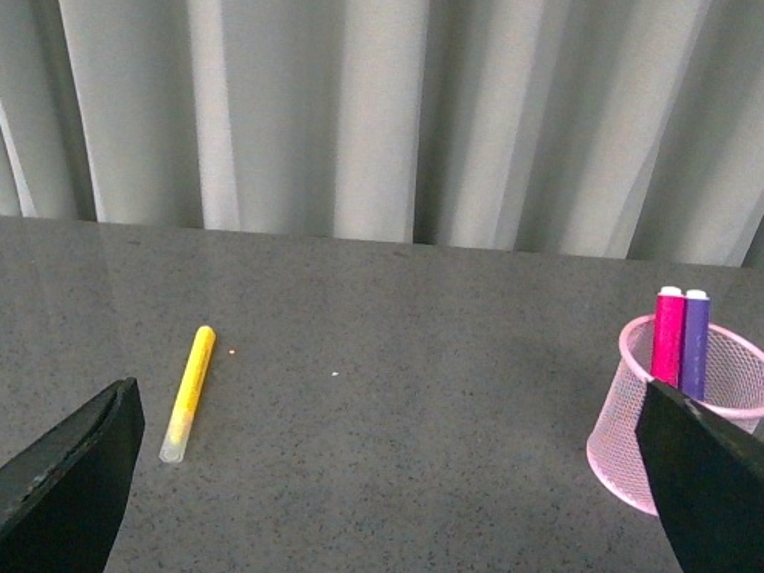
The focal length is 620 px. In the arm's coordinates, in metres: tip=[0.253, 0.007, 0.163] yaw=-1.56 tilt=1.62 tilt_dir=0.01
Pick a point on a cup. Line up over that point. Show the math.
Cup: at (623, 439)
Going straight down, the gripper lands: below the image
Offset right in the image ≈ 0.183 m
Offset up in the image ≈ 0.212 m
Image right, in the arm's axes = (cos(yaw), sin(yaw)) = (cos(-1.56), sin(-1.56)) = (0.011, -1.000)
Image up, in the arm's axes = (-sin(yaw), cos(yaw)) = (1.000, 0.011)
Move = offset right · image right + offset up · image up = 0.183 · (0.011, -1.000) + 0.212 · (1.000, 0.011) = (0.214, -0.181) m
New position = tip + move = (0.253, 0.007) + (0.214, -0.181) = (0.467, -0.174) m
Distance to move = √(0.214² + (-0.181)²) = 0.280 m
Lined up before the move (within 0.02 m)? 0.280 ≥ 0.02, so no
